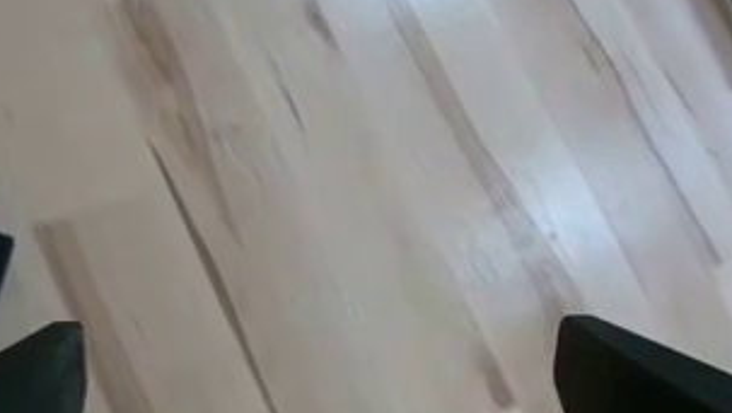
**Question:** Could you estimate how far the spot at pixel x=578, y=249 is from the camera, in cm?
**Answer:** Approx. 32.4cm.

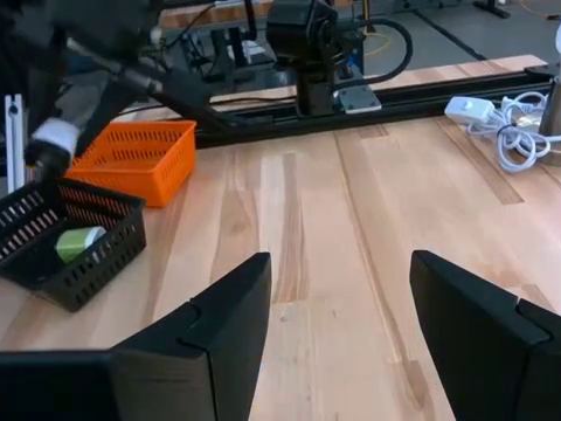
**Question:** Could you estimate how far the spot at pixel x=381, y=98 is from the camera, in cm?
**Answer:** Approx. 53.9cm.

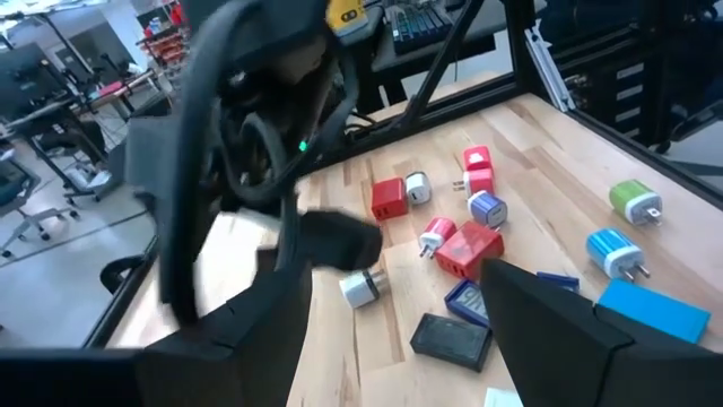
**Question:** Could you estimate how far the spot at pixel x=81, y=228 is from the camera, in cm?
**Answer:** Approx. 361.4cm.

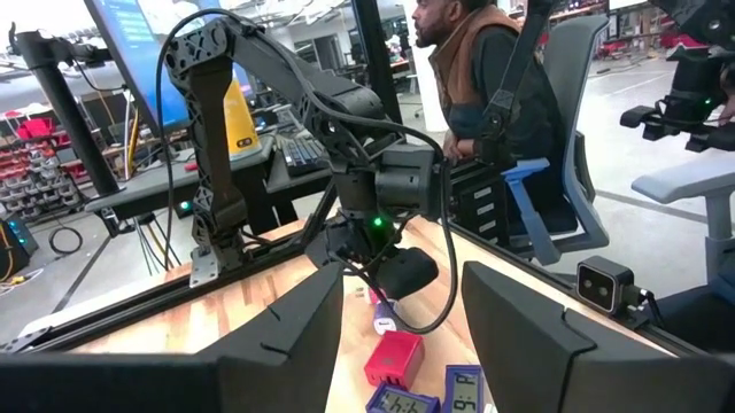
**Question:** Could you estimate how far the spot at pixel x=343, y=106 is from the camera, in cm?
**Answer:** Approx. 37.2cm.

